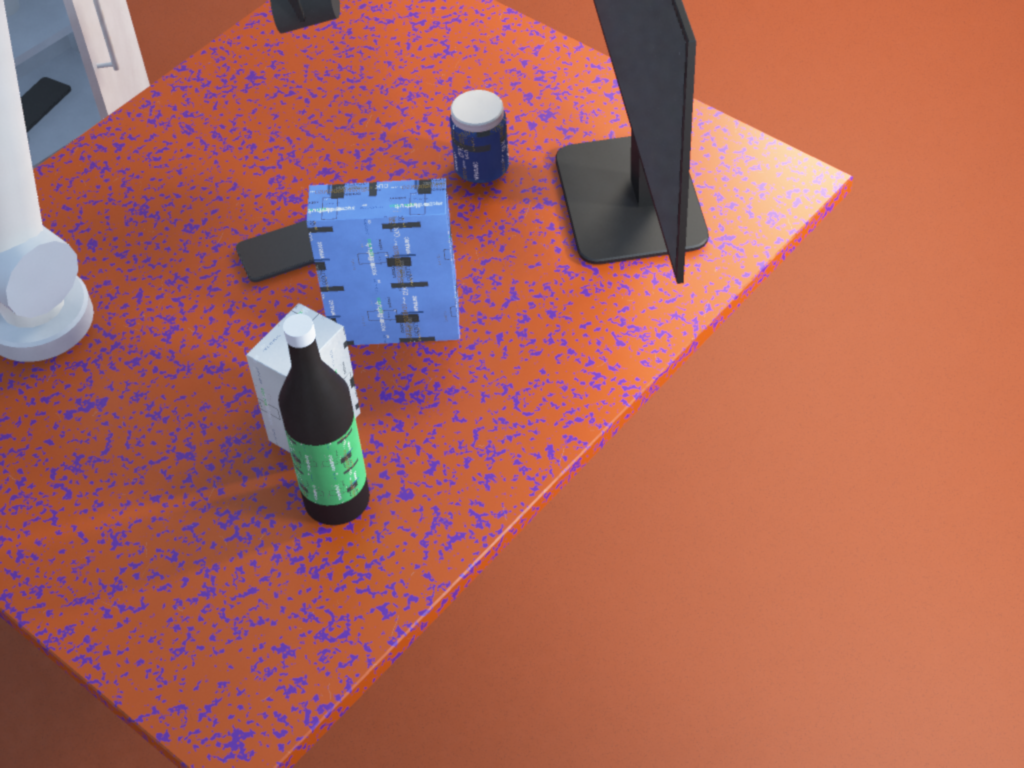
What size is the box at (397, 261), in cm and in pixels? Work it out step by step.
Real size ≈ 15.9 cm
Edges: (316, 266), (453, 258)
Size in the image = √((453 - 316)² + (266 - 258)²) = 137 px
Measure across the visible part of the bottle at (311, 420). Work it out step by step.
Real size ≈ 7.5 cm
Edges: (284, 427), (353, 411)
Size in the image = √((353 - 284)² + (427 - 411)²) = 71 px
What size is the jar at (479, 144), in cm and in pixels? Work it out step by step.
Real size ≈ 12.2 cm
Edges: (474, 90), (484, 182)
Size in the image = √((484 - 474)² + (182 - 90)²) = 93 px
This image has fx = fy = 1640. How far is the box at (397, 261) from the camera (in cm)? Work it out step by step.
Depth = focal length × real size / size in the image = 1640 × 15.9 / 137 = 190.3 cm
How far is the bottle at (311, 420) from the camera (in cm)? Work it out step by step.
Depth = focal length × real size / size in the image = 1640 × 7.5 / 71 = 173.2 cm
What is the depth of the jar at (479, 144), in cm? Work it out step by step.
Depth = focal length × real size / size in the image = 1640 × 12.2 / 93 = 215.1 cm
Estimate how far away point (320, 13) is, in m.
2.13
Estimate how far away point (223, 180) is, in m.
2.21
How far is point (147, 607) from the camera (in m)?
1.80
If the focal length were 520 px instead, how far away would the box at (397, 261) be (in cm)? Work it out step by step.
Depth = focal length × real size / size in the image = 520 × 15.9 / 137 = 60.4 cm
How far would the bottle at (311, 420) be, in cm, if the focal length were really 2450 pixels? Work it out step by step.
Depth = focal length × real size / size in the image = 2450 × 7.5 / 71 = 258.8 cm
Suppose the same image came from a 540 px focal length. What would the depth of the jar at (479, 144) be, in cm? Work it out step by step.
Depth = focal length × real size / size in the image = 540 × 12.2 / 93 = 70.8 cm
